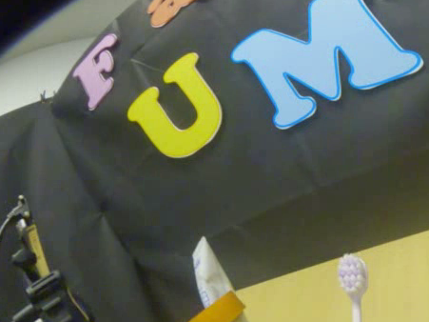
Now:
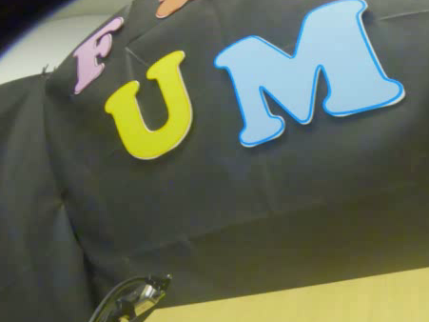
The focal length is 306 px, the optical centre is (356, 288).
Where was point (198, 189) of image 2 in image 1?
[241, 175]
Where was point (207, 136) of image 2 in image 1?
[239, 126]
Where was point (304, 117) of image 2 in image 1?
[334, 94]
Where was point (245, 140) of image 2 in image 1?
[280, 123]
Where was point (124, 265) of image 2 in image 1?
[177, 262]
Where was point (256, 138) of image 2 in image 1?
[290, 120]
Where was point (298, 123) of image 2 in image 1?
[328, 100]
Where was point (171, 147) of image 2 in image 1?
[206, 141]
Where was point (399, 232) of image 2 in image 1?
out of view
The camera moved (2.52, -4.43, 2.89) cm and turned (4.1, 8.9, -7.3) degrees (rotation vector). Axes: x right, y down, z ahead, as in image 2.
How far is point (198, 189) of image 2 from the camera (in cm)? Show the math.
In image 1: (241, 175)
Lens distortion: too large to triangulate
Estimated depth ≈ 64.1 cm
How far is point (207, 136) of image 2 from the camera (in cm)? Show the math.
In image 1: (239, 126)
Lens distortion: too large to triangulate
Estimated depth ≈ 56.0 cm
